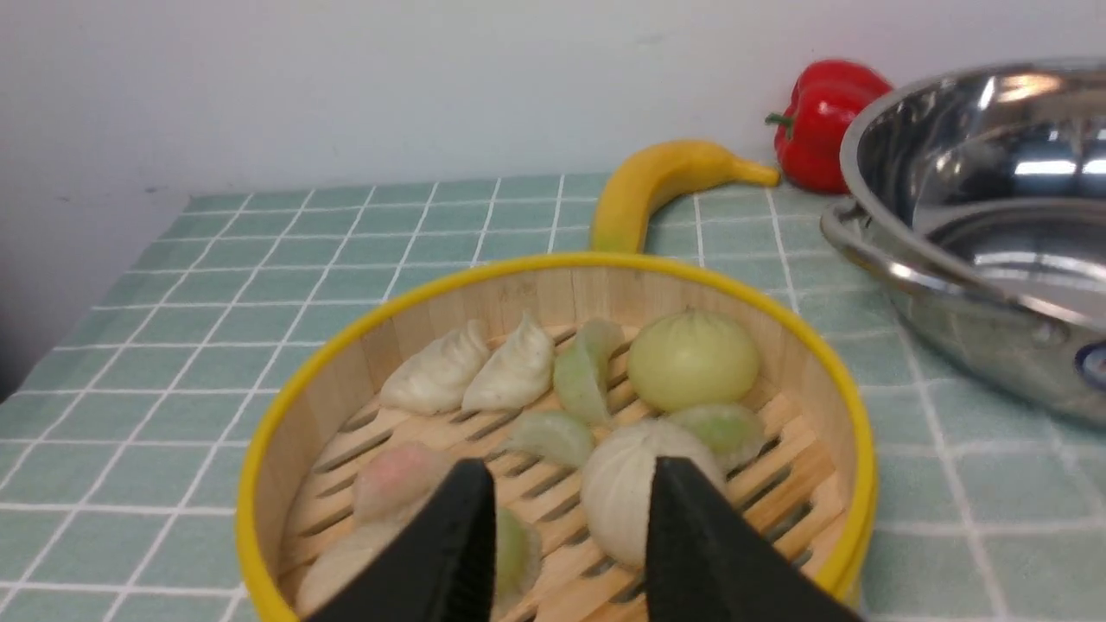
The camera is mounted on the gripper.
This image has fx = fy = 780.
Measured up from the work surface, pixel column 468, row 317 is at 0.035m.
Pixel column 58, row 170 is 0.022m above the work surface.
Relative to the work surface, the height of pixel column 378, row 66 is 0.083m.
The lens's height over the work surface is 0.255m.
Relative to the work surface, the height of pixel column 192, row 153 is 0.030m.
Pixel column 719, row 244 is 0.000m above the work surface.
